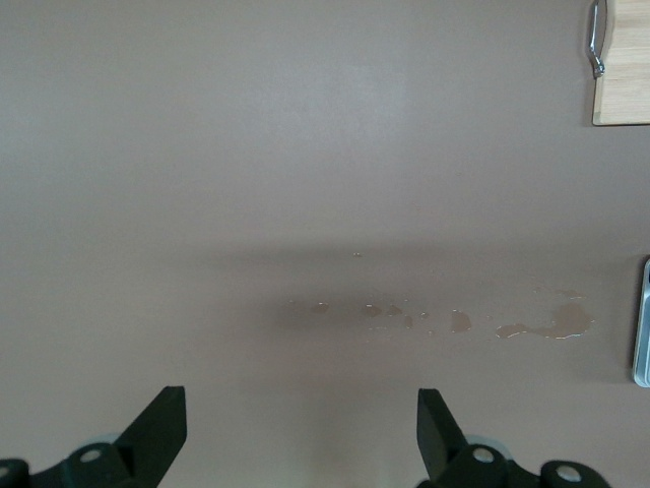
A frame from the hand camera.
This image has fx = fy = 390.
Guess how far the surface at (360, 398) is from the lens.
=> It's roughly 0.612 m from the lens.
For this image, determine the depth of the surface at (211, 322).
=> Depth: 0.589 m.
Checking: how far is the surface at (397, 35) from my camera right now?
=> Depth: 0.503 m.
What's the depth to the surface at (281, 462)?
=> The camera is 0.638 m from the surface at (281, 462).
what depth is the surface at (523, 328) at
=> Somewhere near 0.586 m.
